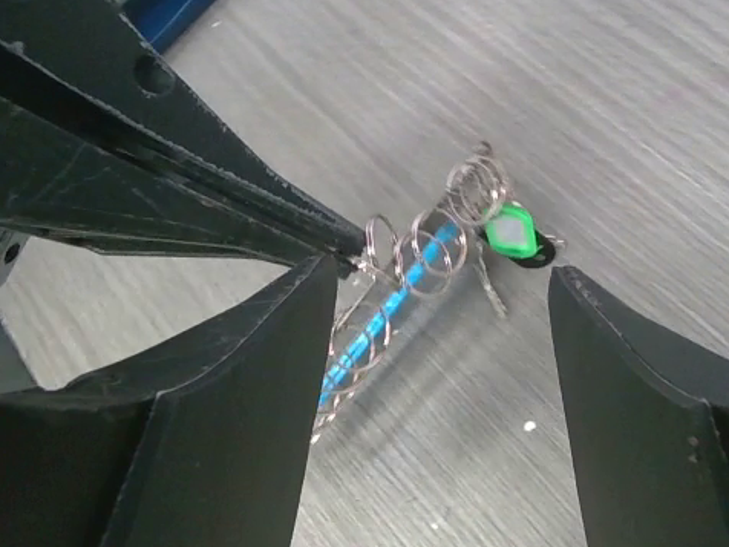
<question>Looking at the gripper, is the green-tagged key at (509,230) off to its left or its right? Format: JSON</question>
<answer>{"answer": "right"}</answer>
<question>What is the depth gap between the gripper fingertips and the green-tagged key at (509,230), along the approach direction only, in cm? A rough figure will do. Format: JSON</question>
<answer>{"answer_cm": 7}</answer>
